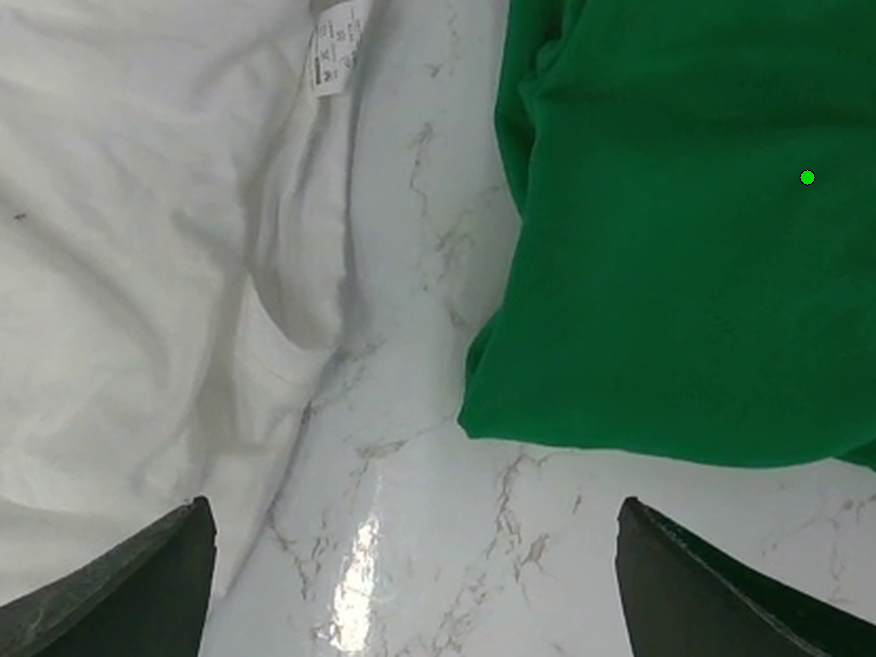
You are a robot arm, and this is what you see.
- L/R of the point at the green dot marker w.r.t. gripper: right
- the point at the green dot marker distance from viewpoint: 0.225 m
